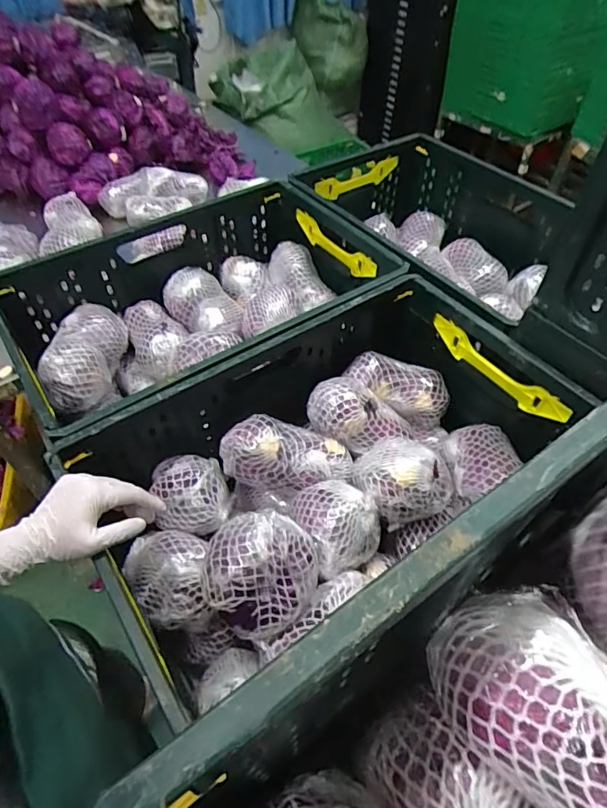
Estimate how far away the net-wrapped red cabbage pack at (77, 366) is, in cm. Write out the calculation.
Opposite edges: (84, 303), (84, 413)
Physical span: about 19.3 cm
Span in the image = 413 - 303 = 110 px
Focal length: about 480 px
Distance from the camera = focal length * physical span / span in the image = 480 * 19.3 / 110 = 84.2 cm
